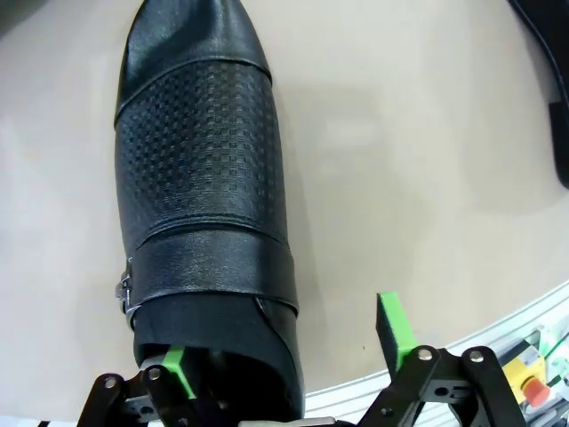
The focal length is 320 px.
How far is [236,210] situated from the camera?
0.121 m

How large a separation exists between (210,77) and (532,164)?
0.221 m

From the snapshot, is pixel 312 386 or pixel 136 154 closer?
pixel 136 154

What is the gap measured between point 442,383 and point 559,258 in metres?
0.224

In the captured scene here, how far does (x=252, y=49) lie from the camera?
13.7 centimetres

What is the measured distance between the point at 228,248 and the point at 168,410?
6.0 cm

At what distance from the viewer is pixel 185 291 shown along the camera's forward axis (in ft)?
0.352

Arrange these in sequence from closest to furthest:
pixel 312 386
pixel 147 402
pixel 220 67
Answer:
1. pixel 147 402
2. pixel 220 67
3. pixel 312 386

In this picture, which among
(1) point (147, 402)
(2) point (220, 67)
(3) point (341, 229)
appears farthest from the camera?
(3) point (341, 229)

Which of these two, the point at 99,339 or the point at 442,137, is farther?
the point at 99,339

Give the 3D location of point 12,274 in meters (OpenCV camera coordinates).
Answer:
(-0.228, 0.046, 0.194)

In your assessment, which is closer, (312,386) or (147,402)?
(147,402)

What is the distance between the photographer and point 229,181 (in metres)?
0.124

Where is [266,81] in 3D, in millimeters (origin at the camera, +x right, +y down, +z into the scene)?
(-10, -64, 142)

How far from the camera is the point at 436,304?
211 mm

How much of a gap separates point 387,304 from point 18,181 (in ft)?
0.824

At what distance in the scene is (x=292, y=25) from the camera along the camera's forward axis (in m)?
0.162

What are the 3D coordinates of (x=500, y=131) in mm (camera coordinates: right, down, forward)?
(144, -59, 181)

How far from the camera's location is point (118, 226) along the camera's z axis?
0.616 feet

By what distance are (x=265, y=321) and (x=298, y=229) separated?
9.2cm

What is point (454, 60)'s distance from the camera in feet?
0.554

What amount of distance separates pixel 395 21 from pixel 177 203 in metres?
0.161

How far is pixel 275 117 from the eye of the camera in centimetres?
14.6
